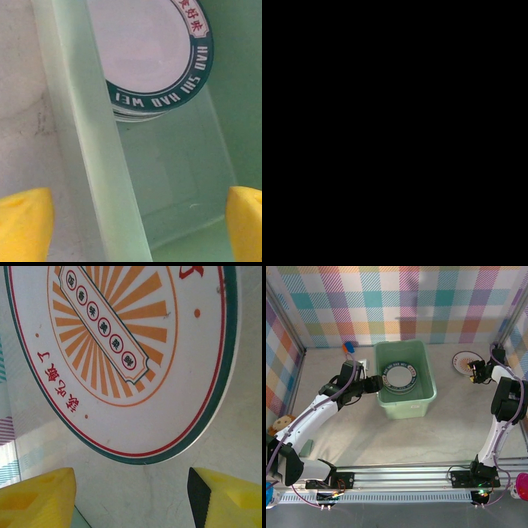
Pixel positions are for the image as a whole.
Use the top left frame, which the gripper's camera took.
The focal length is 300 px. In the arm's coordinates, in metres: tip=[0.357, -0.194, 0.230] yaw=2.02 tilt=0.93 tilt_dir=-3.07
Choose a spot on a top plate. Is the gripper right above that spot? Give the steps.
Top plate: pixel (145, 31)
Spot straight below the gripper: (117, 204)
Gap right in the image ≈ 0.086 m
Gap up in the image ≈ 0.181 m
Image right, in the arm's axes = (cos(yaw), sin(yaw)) = (cos(2.02), sin(2.02)) = (-0.434, 0.901)
Image up, in the arm's axes = (-sin(yaw), cos(yaw)) = (-0.901, -0.434)
Move = gap right × image right + gap up × image up = 0.086 × (-0.434, 0.901) + 0.181 × (-0.901, -0.434) = (-0.200, -0.001) m
New position = tip + move = (0.357, -0.194) + (-0.200, -0.001) = (0.157, -0.195) m
Distance to move = √((-0.200)² + (-0.001)²) = 0.200 m
Lined up (within 0.02 m)? 0.200 ≥ 0.02, so no
